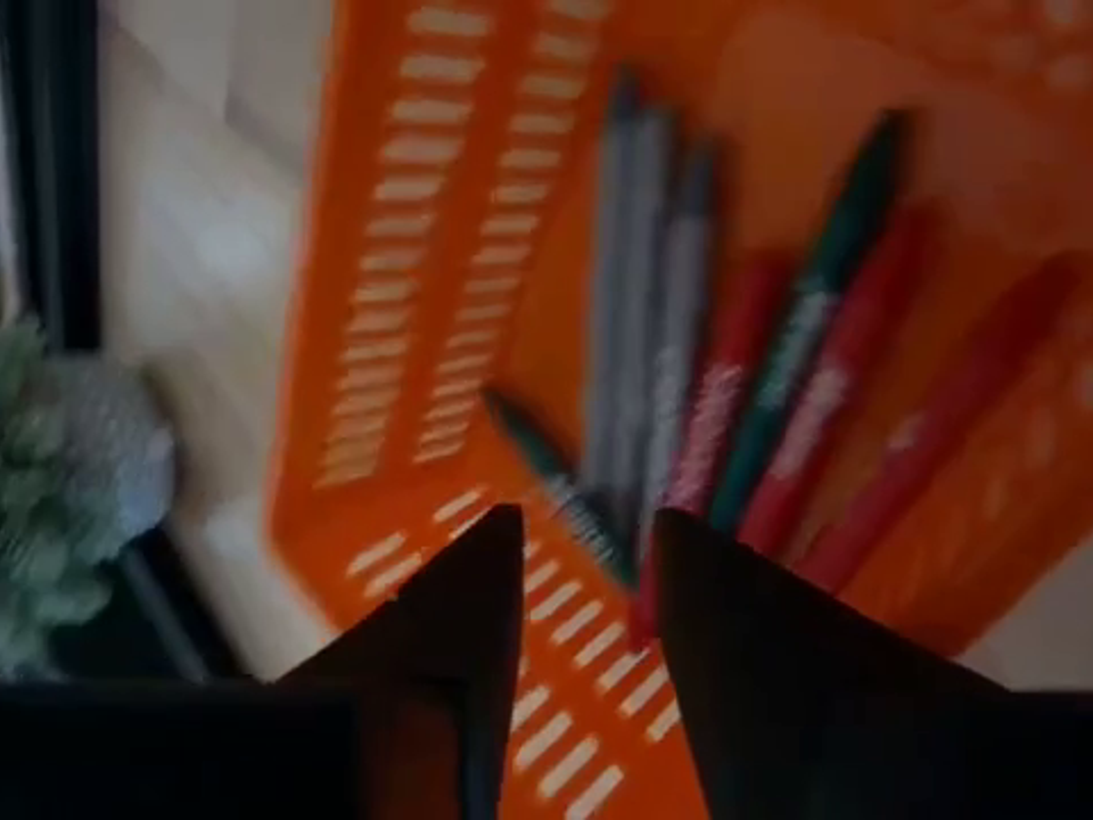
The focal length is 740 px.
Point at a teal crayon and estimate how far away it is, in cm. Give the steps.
Pixel: (543, 456)
Opposite edges: (495, 390), (629, 586)
Apparent span = √((629 - 495)² + (586 - 390)²) = 237 px
Actual span ≈ 5.8 cm
Distance from the camera = focal length · actual span / apparent span = 740 · 5.8 / 237 = 18.1 cm
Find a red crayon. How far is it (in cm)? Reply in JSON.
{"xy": [989, 361], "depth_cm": 10.7}
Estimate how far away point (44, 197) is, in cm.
37.2
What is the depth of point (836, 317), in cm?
12.1
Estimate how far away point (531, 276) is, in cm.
17.3
